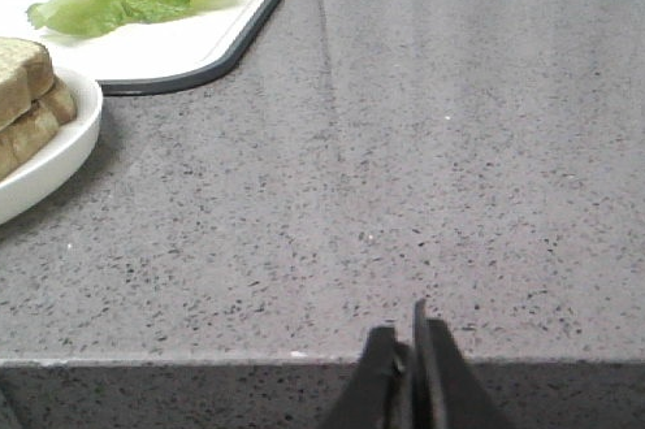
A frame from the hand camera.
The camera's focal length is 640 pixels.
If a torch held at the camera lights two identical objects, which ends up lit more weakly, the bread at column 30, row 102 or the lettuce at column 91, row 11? The lettuce
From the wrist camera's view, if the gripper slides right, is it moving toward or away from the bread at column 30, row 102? Away from
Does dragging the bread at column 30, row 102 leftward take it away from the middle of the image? Yes
